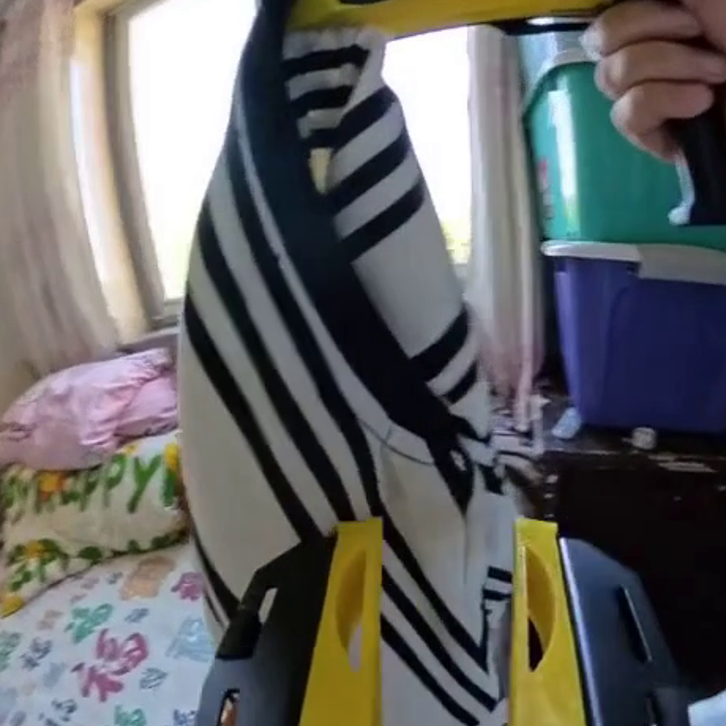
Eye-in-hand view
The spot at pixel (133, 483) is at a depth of 1.60 meters.
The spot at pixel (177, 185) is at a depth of 2.20 meters.
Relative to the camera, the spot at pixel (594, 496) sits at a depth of 0.93 meters.
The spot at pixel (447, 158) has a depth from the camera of 1.74 meters.
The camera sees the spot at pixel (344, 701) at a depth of 0.06 meters.
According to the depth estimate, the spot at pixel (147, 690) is 0.94 meters from the camera.
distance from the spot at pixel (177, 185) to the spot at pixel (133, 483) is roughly 1.48 meters
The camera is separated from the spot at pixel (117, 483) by 1.62 meters.
